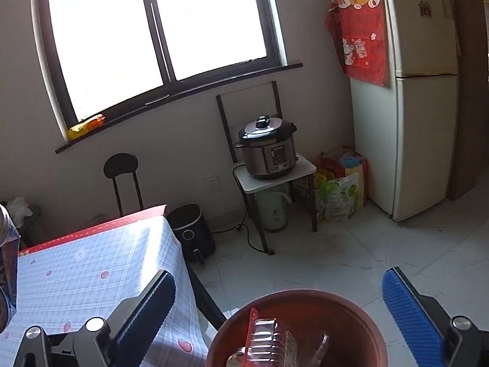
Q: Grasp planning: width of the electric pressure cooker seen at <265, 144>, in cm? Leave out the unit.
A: 29.2
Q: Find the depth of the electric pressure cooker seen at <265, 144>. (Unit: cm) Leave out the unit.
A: 117.8
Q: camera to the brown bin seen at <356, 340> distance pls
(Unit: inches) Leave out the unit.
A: 14.1
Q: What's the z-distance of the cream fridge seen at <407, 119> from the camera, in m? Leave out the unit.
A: 1.099
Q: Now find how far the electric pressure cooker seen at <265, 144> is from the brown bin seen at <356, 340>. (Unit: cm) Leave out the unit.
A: 96.7
